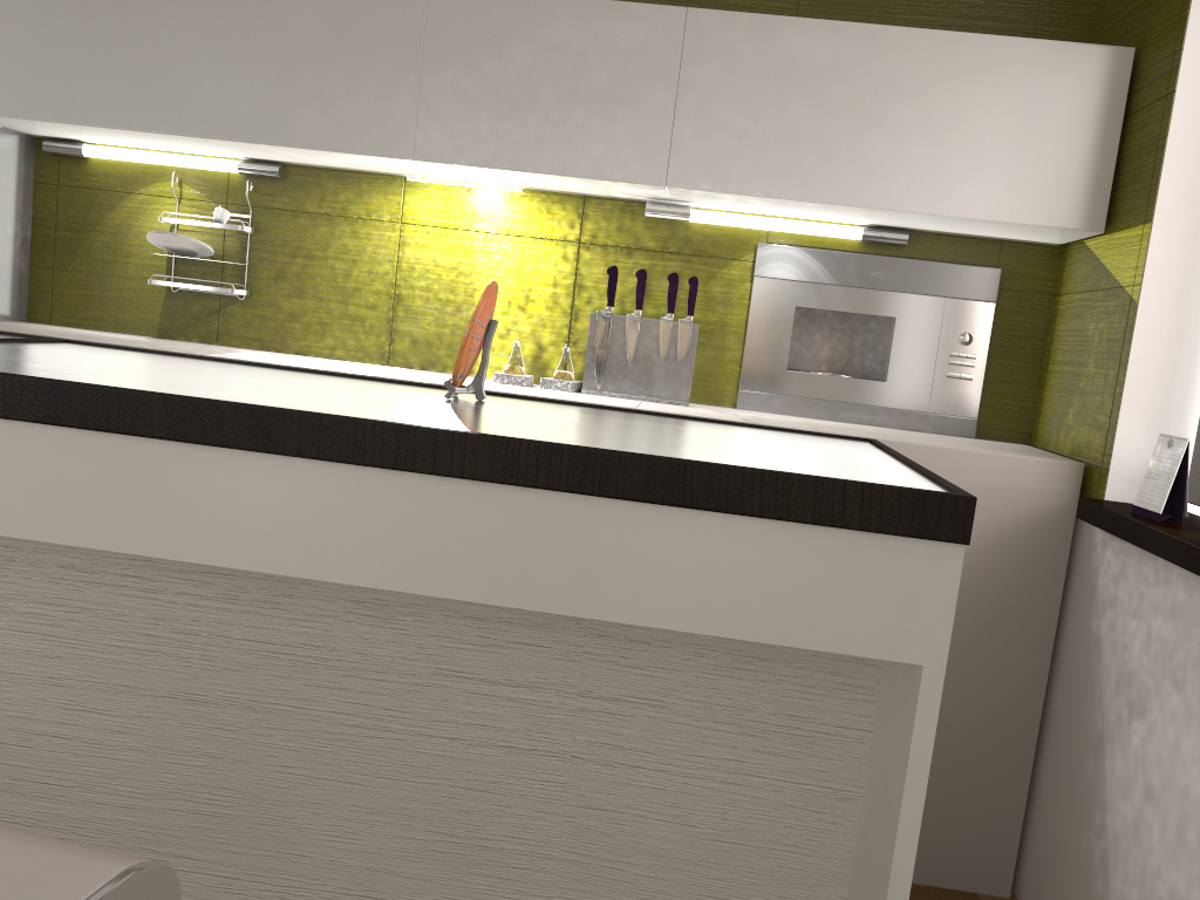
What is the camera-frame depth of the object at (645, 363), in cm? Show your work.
Opposite edges: (586, 351), (694, 365)
True size across the view ≈ 30.0 cm
Size in pixels = √((694 - 586)² + (365 - 351)²) = 109 px
Focal length ≈ 1040 px
Depth = focal length · true size / size in pixels = 1040 · 30.0 / 109 = 286.2 cm
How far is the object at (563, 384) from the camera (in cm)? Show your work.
Opposite edges: (539, 382), (582, 387)
True size across the view ≈ 11.8 cm
Size in pixels = √((582 - 539)² + (387 - 382)²) = 43 px
Depth = focal length · true size / size in pixels = 1040 · 11.8 / 43 = 285.4 cm
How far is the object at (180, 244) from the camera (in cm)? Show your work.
Opposite edges: (146, 237), (213, 253)
True size across the view ≈ 19.8 cm
Size in pixels = √((213 - 146)² + (253 - 237)²) = 69 px
Depth = focal length · true size / size in pixels = 1040 · 19.8 / 69 = 298.4 cm
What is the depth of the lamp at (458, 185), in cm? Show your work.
Opposite edges: (404, 179), (523, 191)
True size across the view ≈ 34.0 cm
Size in pixels = √((523 - 404)² + (191 - 179)²) = 120 px
Depth = focal length · true size / size in pixels = 1040 · 34.0 / 120 = 294.7 cm
